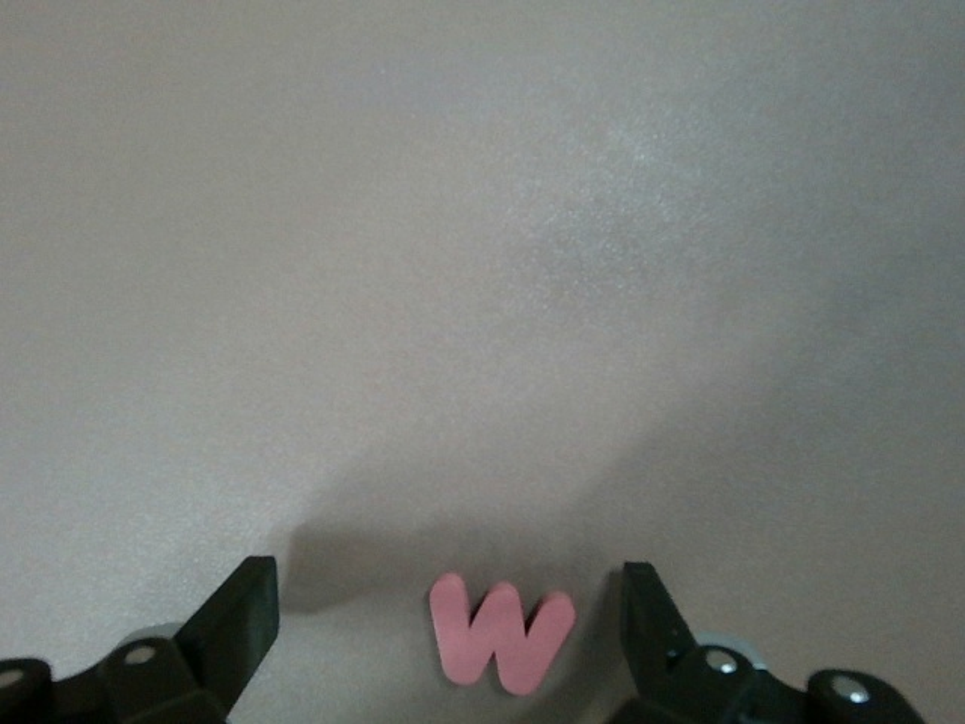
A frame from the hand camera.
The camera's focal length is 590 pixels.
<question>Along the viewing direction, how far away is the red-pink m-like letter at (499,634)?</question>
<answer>approx. 14.1 cm</answer>
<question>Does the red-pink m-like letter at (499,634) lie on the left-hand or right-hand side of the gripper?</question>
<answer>right</answer>
